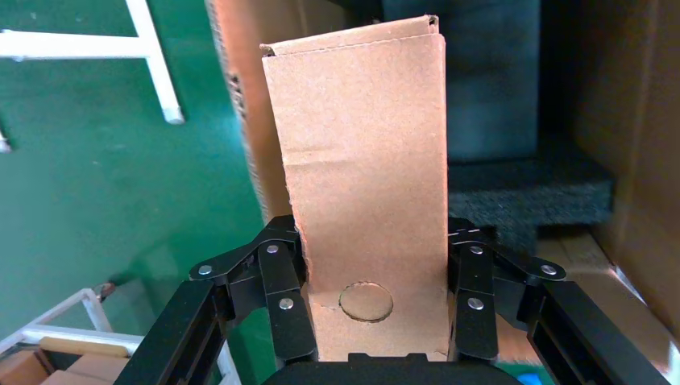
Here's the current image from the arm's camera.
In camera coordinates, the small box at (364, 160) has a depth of 12 cm.
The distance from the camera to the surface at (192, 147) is 110 cm.
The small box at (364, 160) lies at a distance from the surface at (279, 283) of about 5 cm.
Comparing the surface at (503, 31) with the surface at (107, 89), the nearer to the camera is the surface at (503, 31).
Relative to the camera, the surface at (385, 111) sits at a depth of 11 cm.
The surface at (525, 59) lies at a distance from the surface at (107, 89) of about 119 cm.
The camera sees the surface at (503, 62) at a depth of 41 cm.
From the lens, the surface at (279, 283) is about 11 cm away.
